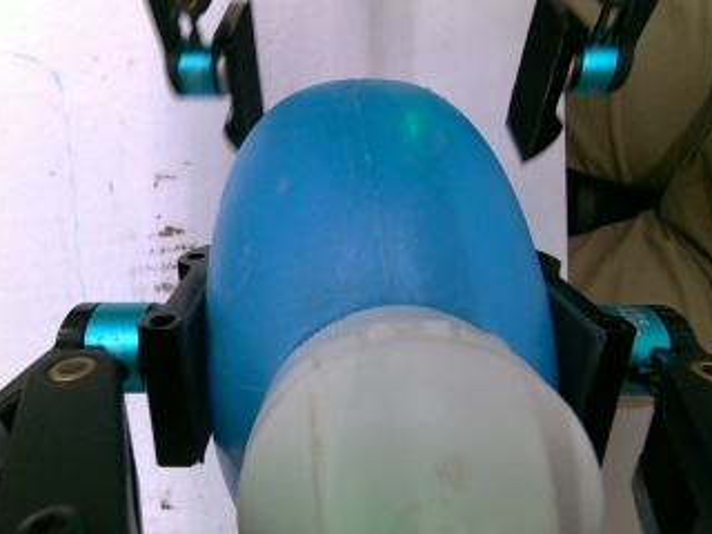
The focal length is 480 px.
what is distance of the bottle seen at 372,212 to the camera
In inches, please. It's 3 in away.
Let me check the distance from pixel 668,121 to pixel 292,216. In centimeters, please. roughly 44 cm
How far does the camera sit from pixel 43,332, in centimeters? The camera is 30 cm from pixel 43,332.
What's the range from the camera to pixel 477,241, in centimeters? Roughly 9 cm.
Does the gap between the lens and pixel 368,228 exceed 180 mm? No.
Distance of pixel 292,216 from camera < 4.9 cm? No.
